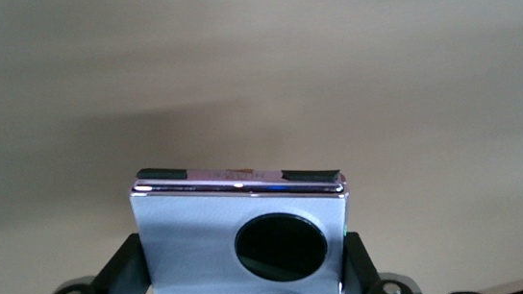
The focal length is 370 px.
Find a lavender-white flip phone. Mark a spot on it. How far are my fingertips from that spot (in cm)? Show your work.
Where the fingertips would meet: at (245, 243), depth: about 16.4 cm
Lavender-white flip phone: at (238, 254), depth: about 13.2 cm
Forward = object depth - fingertip depth = 13.2 - 16.4 = -3.2 cm
Right of the fingertips: about 0.0 cm
Down from the fingertips: about -0.9 cm
Distance = sqrt(forward^2 + right^2 + down^2) = sqrt((-3.2)^2 + 0.0^2 + (-0.9)^2) = 3.3 cm
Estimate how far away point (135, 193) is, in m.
0.127
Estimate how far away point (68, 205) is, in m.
0.242
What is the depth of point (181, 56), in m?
0.225
